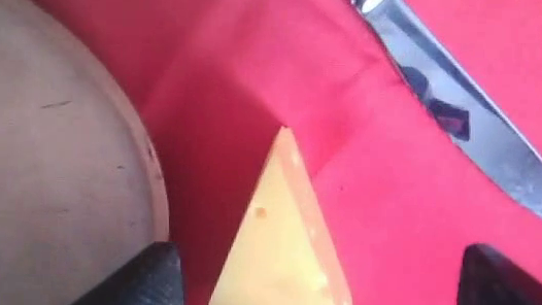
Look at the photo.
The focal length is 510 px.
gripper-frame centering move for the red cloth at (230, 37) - Left: 2.6 cm, up: 4.7 cm
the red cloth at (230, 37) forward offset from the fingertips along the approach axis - 5.4 cm
